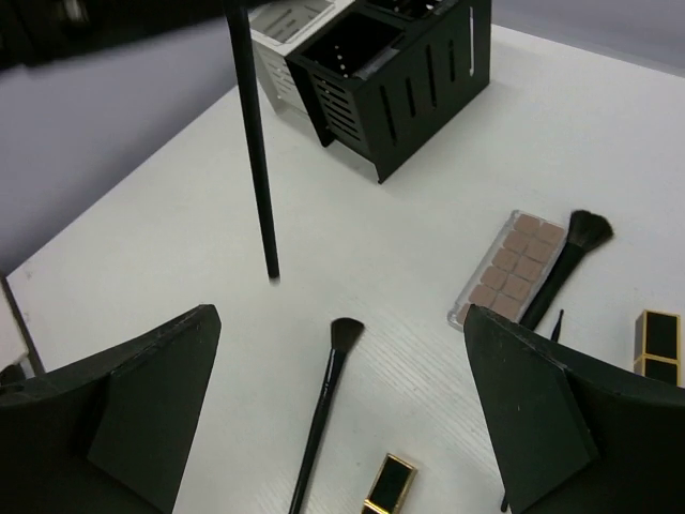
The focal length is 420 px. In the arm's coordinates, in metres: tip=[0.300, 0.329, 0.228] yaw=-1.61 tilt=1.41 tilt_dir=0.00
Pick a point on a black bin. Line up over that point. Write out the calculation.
Black bin: pixel (381, 77)
Going straight down, the gripper lands at: (413, 426)
Offset right in the picture: about 0.010 m, after correcting for the viewing angle (in raw pixels, the point is left of the landing spot)
Offset up in the picture: about 0.275 m
Picture right, in the arm's axes = (cos(yaw), sin(yaw)) = (cos(-1.61), sin(-1.61)) = (-0.039, -0.999)
Picture up, in the arm's axes = (-sin(yaw), cos(yaw)) = (0.999, -0.039)
Move = offset right * picture right + offset up * picture up = 0.010 * (-0.039, -0.999) + 0.275 * (0.999, -0.039) = (0.274, -0.021) m
Target = tip + move = (0.300, 0.329) + (0.274, -0.021) = (0.574, 0.308) m
Distance to move = sqrt(0.274^2 + (-0.021)^2) = 0.275 m
Lined up before the move (within 0.02 m)? 0.275 >= 0.02, so no
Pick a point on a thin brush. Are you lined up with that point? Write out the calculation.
Thin brush: pixel (346, 329)
Going straight down, the gripper lands at: (413, 426)
Offset right in the picture: about -0.053 m
Offset up in the picture: about 0.086 m
Picture right, in the arm's axes = (cos(yaw), sin(yaw)) = (cos(-1.61), sin(-1.61)) = (-0.039, -0.999)
Picture up, in the arm's axes = (-sin(yaw), cos(yaw)) = (0.999, -0.039)
Move = offset right * picture right + offset up * picture up = -0.053 * (-0.039, -0.999) + 0.086 * (0.999, -0.039) = (0.088, 0.050) m
Target = tip + move = (0.300, 0.329) + (0.088, 0.050) = (0.388, 0.379) m
Distance to move = sqrt(0.088^2 + 0.050^2) = 0.101 m
Lined up (within 0.02 m)? 0.101 >= 0.02, so no
